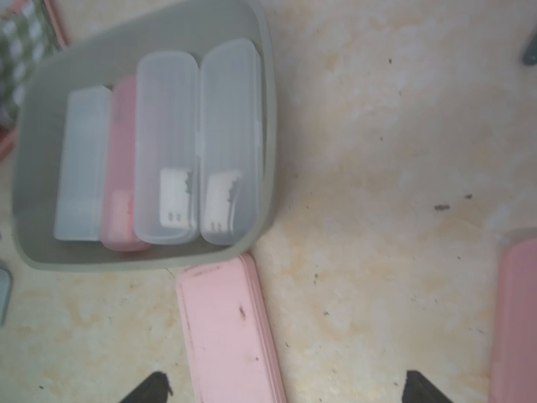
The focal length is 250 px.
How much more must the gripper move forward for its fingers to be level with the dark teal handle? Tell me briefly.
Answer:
Roughly 7.6 in.
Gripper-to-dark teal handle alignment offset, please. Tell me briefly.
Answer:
About 8.3 in right and 4.8 in up.
